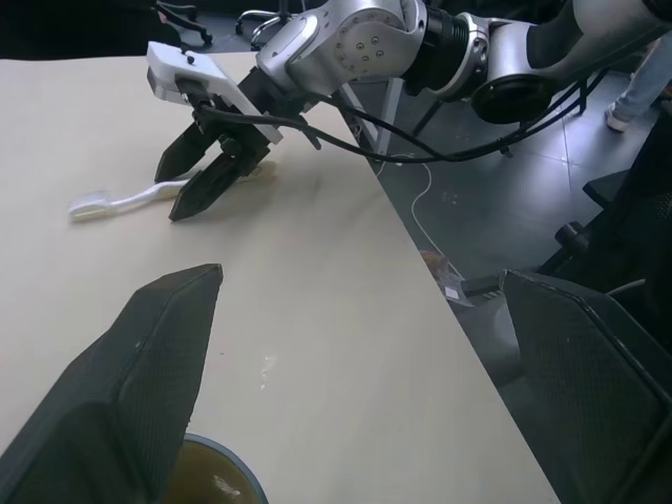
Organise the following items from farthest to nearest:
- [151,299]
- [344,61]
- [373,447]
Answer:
[344,61] > [373,447] > [151,299]

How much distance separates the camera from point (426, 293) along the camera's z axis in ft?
1.020

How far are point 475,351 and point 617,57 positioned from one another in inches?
9.63

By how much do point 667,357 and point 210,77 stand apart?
306 mm

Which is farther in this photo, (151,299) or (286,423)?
(286,423)

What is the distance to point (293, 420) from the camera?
0.239 m

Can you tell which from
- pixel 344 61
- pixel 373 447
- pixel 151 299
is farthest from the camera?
pixel 344 61

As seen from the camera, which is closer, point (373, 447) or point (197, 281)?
point (197, 281)

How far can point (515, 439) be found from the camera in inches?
9.42

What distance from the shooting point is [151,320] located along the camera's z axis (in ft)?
0.220

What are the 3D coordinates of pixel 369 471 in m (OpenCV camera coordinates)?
(0.018, 0.118, 0.222)

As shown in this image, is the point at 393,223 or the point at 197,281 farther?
the point at 393,223

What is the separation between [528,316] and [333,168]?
330 mm

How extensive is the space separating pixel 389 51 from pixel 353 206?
0.127 m

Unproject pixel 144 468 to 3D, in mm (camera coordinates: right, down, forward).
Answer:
(-29, 33, 63)

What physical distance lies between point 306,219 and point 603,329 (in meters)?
0.297

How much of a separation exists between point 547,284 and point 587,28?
0.301 m

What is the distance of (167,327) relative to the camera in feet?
0.227

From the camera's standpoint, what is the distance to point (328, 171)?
39.8cm

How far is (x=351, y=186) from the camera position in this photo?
15.23 inches

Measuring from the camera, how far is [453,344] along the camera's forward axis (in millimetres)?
281

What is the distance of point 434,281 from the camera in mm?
318

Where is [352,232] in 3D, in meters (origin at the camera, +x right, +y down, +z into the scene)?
(0.014, -0.018, 0.348)
